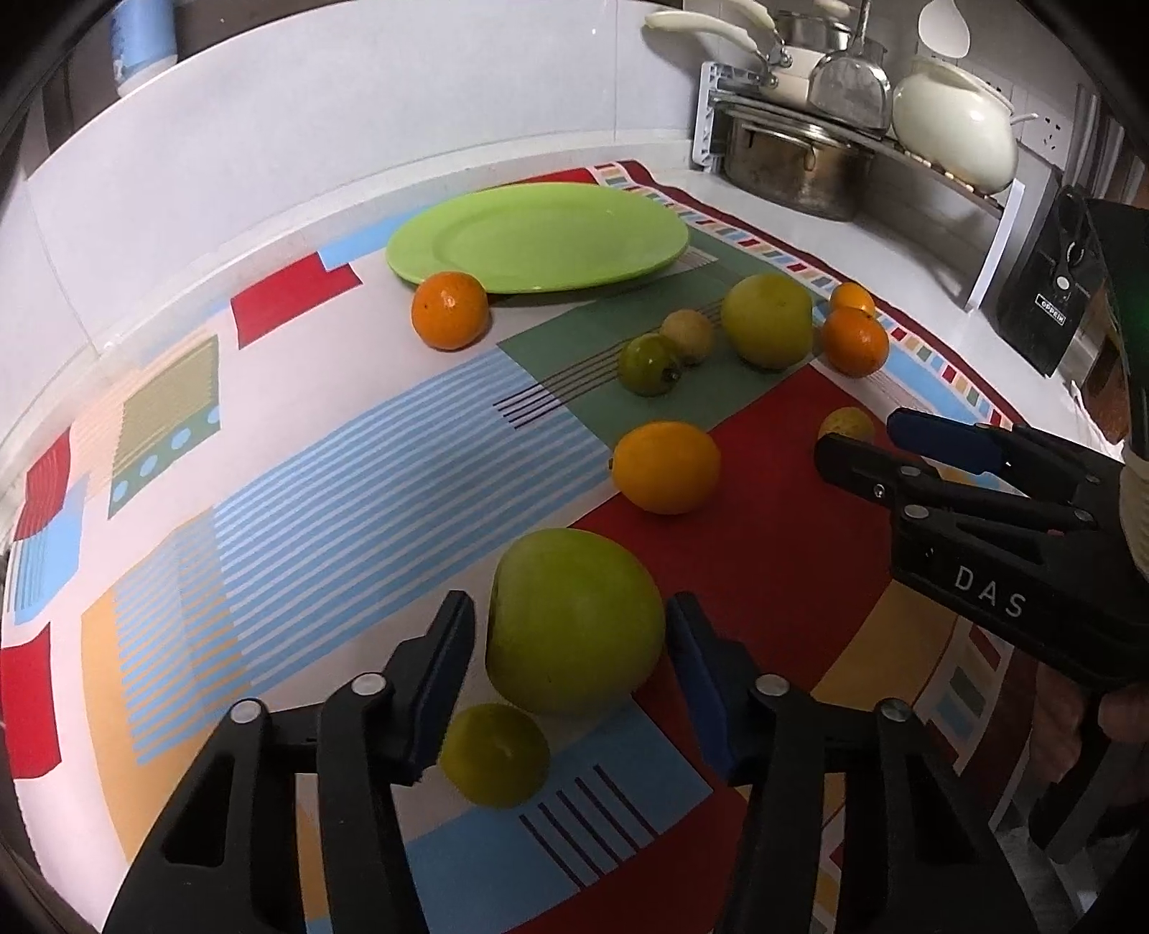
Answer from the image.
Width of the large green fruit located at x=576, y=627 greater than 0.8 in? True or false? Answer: True.
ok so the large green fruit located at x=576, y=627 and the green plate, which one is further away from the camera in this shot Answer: The green plate.
